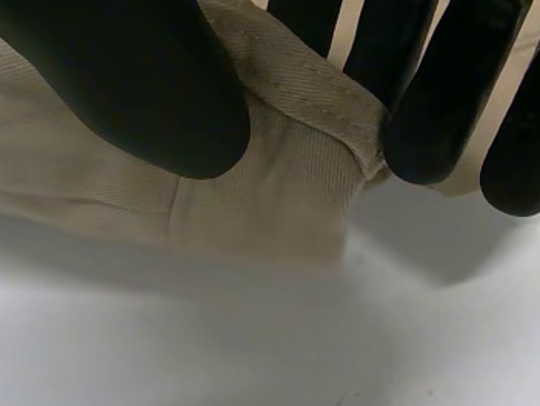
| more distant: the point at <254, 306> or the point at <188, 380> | The point at <254, 306>. |
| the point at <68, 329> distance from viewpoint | 6 in. |
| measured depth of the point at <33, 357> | 6 in. |
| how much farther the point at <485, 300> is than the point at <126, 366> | 3 in. |
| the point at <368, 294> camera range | 8 in. |
